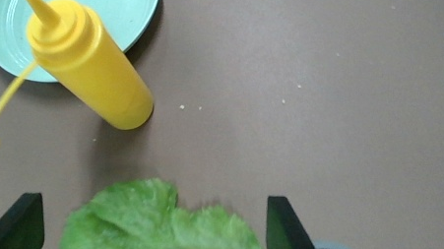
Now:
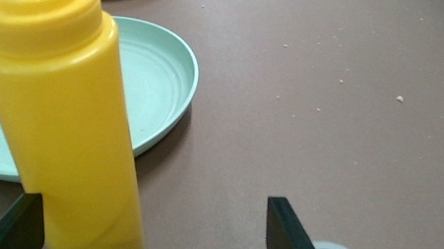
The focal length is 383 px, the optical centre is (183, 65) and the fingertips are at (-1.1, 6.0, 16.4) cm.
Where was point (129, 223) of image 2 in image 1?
[141, 95]
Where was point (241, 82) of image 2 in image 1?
out of view
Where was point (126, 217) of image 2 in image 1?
[138, 93]
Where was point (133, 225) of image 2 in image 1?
[143, 94]
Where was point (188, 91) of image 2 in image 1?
out of view
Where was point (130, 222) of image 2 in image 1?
[141, 94]
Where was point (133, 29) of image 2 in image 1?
out of view
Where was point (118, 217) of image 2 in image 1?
[134, 96]
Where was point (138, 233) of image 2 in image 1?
[147, 96]
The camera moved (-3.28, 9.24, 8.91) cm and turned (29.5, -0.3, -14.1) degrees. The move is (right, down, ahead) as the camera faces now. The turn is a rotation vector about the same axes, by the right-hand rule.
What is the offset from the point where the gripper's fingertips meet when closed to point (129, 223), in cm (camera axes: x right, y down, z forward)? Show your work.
In image 1: (141, 95)
Lens distortion: small
Corrected for the turn = (141, 95) rotated by (-29.5, 0.3, 14.1) degrees = (100, 306)
Parallax in y = 306 − 223 = 83 px
Pixels from centre = 306 − 65 = 241 px
Depth = (focal length × move down − pixels from centre × move ahead) ÷ parallax = (383 × 9.24 − 241 × 8.91) ÷ 83 = (3538.92 − 2147.31) ÷ 83 = 1391.61 ÷ 83 = 16.8 cm
Right of the camera = (x − centre x) × depth ÷ focal length = (129 − 183) × 16.8 ÷ 383 = -2.4 cm
Down from the camera = (y − centre y) × depth ÷ focal length = (223 − 65) × 16.8 ÷ 383 = 6.9 cm
From the fingertips = (right, down, depth) − fingertips = (-2.4, 6.9, 16.8) − (-1.1, 6.0, 16.4) = (-1.3, 0.9, 0.4) cm
If I closed now, would that point be between the fingertips? maybe
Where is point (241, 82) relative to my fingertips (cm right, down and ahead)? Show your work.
In image 1: out of view, so can't triangulate
Depth by eye ≈ 33.0 cm
Right of the camera = (x − centre x) × depth ÷ focal length = (241 − 183) × 33.0 ÷ 383 = 5.0 cm
Down from the camera = (y − centre y) × depth ÷ focal length = (82 − 65) × 33.0 ÷ 383 = 1.5 cm
From the fingertips = (right, down, depth) − fingertips = (5.0, 1.5, 33.0) − (-1.1, 6.0, 16.4) = (6.1, -4.5, 16.6) cm
If I closed now, would that point be between the fingertips? no
